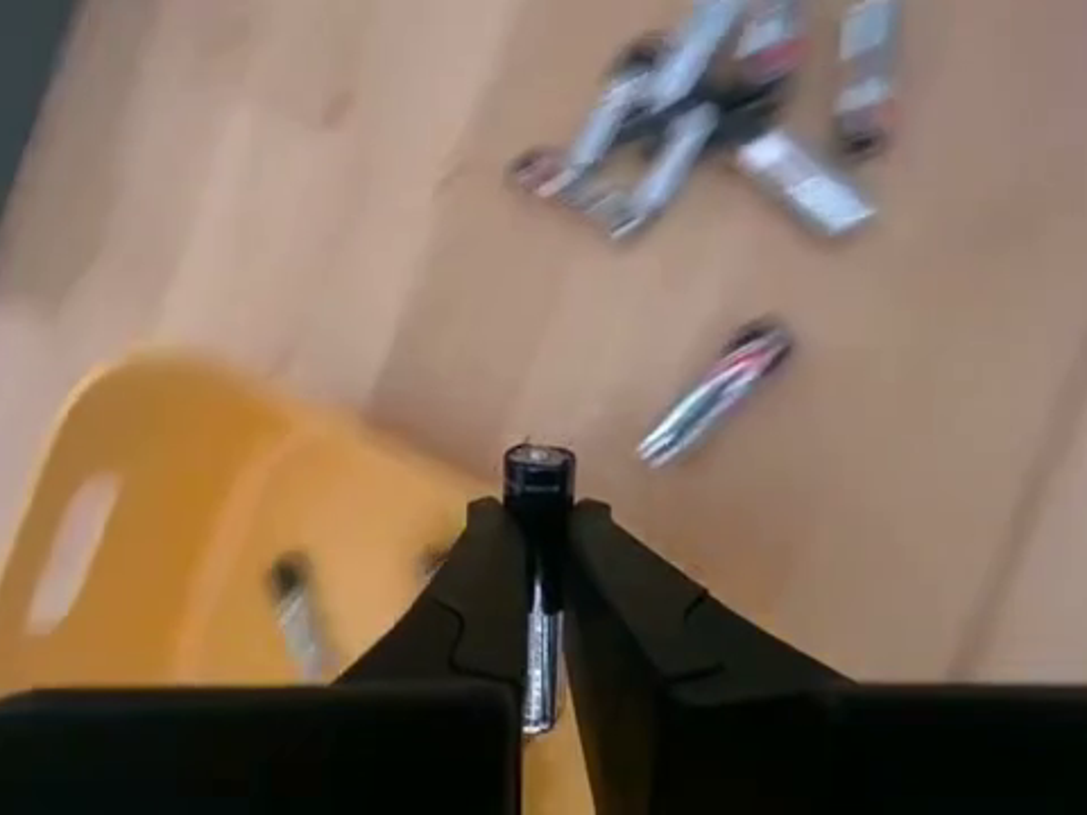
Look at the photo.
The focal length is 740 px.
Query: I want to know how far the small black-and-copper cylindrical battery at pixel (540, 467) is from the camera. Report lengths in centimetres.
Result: It's 10.0cm away.
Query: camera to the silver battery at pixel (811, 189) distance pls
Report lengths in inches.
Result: Depth: 8.1in.
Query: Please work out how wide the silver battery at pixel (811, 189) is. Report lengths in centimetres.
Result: I'd estimate 1.6cm.
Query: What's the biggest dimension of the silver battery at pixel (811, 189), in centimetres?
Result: About 3.8cm, I think.
